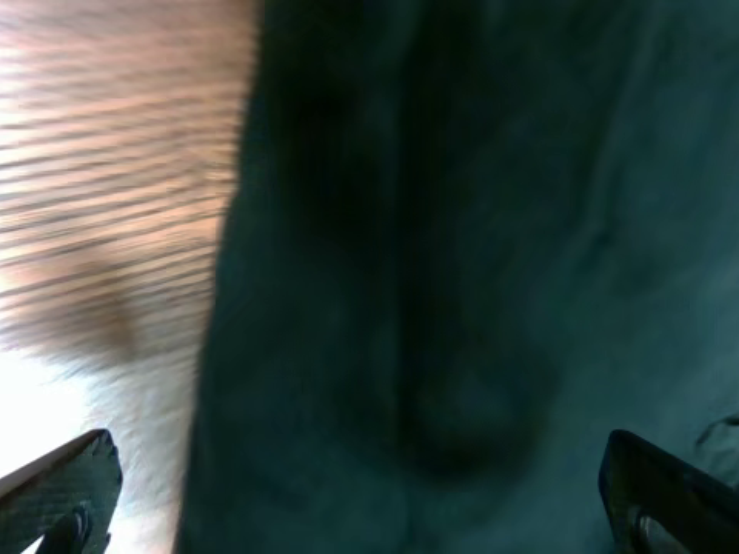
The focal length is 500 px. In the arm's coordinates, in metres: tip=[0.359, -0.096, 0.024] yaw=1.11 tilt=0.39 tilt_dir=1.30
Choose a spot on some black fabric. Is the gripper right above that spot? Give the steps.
Black fabric: pixel (536, 268)
Where the gripper would land: (303, 355)
Error right in the picture: about 0.072 m
Error up in the picture: about 0.015 m
Picture right, in the arm's axes = (cos(yaw), sin(yaw)) = (cos(1.11), sin(1.11)) = (0.445, 0.896)
Picture up, in the arm's axes = (-sin(yaw), cos(yaw)) = (-0.896, 0.445)
Move = error right * picture right + error up * picture up = 0.072 * (0.445, 0.896) + 0.015 * (-0.896, 0.445) = (0.019, 0.071) m
Goal = tip + move = (0.359, -0.096) + (0.019, 0.071) = (0.378, -0.025) m
Distance to move = sqrt(0.019^2 + 0.071^2) = 0.073 m
Lined up (within 0.02 m)? 0.073 >= 0.02, so no
